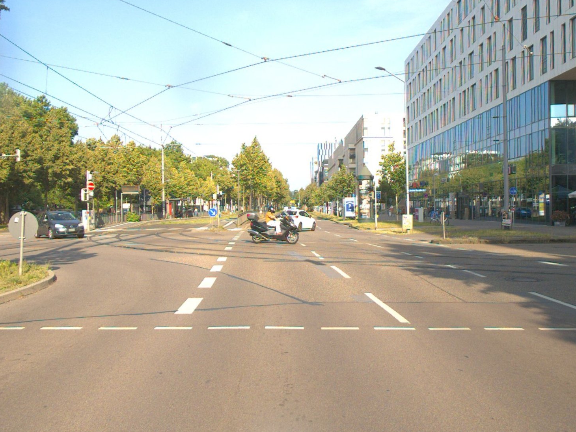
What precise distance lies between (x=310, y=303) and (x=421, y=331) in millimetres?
2595

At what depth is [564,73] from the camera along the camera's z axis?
45.8 m

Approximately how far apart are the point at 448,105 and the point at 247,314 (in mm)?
74309

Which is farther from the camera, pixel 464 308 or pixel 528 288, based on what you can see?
pixel 528 288

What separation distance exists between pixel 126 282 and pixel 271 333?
240 inches

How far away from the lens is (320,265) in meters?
16.3

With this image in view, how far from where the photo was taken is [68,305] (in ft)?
32.8

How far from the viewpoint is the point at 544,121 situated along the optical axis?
4911 centimetres

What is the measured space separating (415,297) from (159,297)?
4.33m

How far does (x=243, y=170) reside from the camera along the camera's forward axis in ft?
213

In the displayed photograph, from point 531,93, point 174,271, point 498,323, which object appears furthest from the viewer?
point 531,93

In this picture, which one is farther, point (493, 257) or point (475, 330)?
point (493, 257)

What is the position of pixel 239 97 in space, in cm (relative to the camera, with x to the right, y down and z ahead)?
(-194, -455, 2575)

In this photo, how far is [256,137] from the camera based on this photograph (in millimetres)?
75011

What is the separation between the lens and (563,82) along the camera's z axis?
49210mm

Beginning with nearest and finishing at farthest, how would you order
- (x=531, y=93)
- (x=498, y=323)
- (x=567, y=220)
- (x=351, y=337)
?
(x=351, y=337), (x=498, y=323), (x=567, y=220), (x=531, y=93)

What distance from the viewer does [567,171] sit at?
48478mm

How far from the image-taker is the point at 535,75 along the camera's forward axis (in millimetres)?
50681

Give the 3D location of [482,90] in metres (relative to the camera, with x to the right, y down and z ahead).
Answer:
(20.01, -12.31, 64.88)

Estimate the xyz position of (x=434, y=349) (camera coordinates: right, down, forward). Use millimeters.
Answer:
(1588, 1384, 6874)

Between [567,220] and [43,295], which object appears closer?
[43,295]

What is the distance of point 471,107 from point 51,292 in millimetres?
64241

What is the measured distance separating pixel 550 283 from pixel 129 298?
26.0 ft
